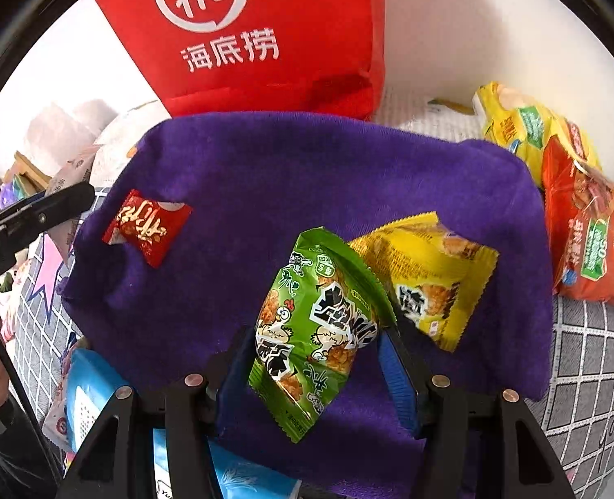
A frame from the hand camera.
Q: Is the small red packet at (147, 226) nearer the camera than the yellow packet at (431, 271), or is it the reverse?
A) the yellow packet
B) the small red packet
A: A)
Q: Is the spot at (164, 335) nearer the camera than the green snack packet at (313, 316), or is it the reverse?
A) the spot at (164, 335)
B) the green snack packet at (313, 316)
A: B)
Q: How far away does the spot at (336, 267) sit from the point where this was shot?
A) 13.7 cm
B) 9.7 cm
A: B)
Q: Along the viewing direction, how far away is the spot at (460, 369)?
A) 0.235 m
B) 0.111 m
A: B)
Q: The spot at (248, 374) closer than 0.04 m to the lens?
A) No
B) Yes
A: A)
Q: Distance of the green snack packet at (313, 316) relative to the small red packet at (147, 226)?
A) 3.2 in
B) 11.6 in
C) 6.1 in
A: C)
